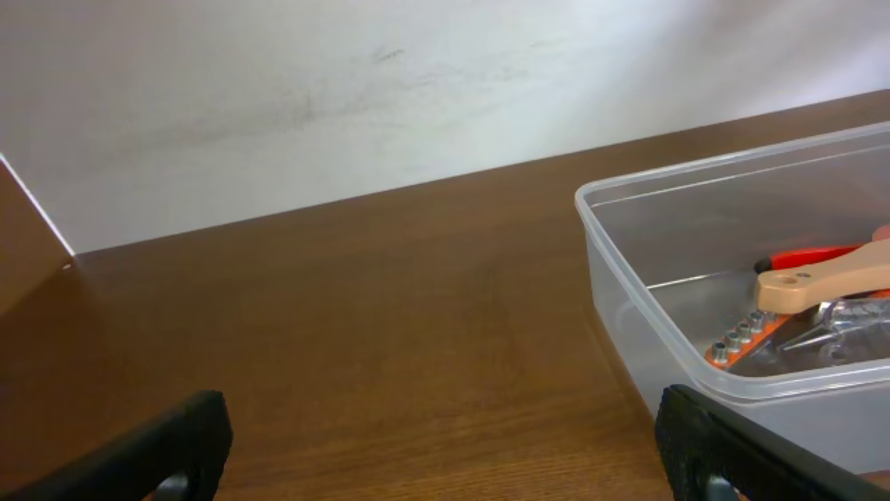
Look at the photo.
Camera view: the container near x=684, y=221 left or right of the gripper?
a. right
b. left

a

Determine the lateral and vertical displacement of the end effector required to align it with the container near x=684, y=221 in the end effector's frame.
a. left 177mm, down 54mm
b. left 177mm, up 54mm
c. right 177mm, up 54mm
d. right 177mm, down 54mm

d

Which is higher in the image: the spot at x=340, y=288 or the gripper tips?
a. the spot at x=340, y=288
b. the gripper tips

a

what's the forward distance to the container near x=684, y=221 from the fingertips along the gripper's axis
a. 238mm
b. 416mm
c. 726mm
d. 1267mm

a

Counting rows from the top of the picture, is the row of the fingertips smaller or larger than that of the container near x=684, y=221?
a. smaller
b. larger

b

